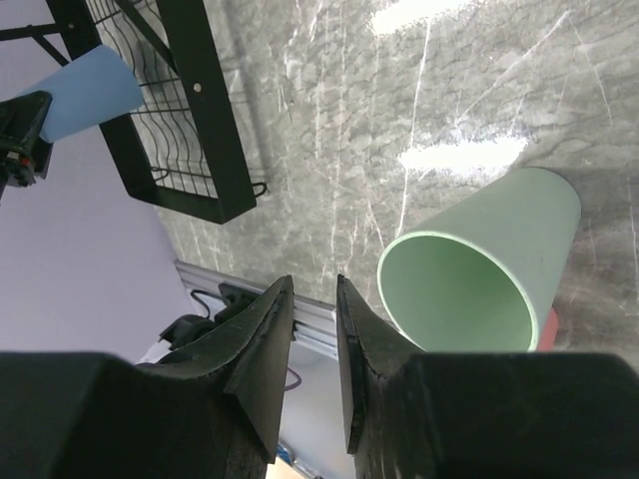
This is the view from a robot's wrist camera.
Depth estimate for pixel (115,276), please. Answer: 30.9 inches
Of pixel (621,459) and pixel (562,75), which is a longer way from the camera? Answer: pixel (562,75)
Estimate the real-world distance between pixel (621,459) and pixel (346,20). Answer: 13.3 inches
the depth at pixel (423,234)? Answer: 7.4 inches
